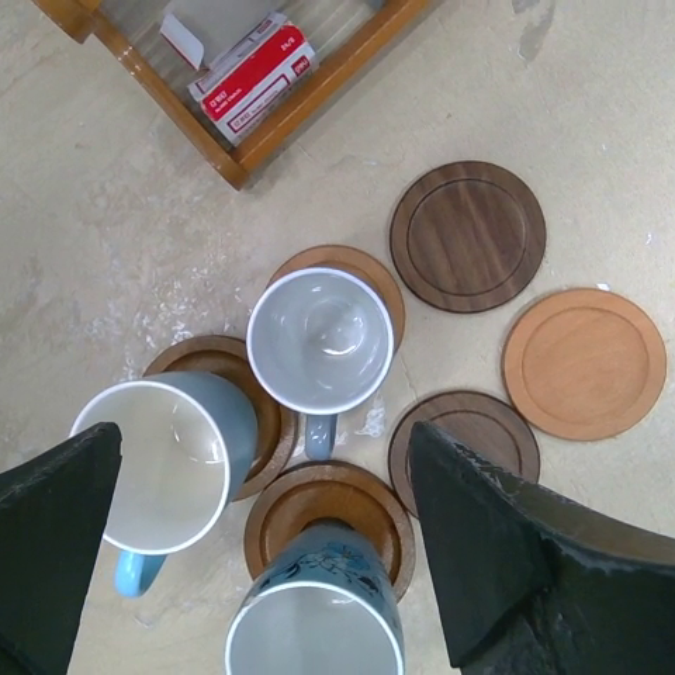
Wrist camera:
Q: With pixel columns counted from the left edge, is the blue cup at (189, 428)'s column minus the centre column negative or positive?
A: Negative
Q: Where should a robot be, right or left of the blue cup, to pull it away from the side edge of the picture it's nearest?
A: Right
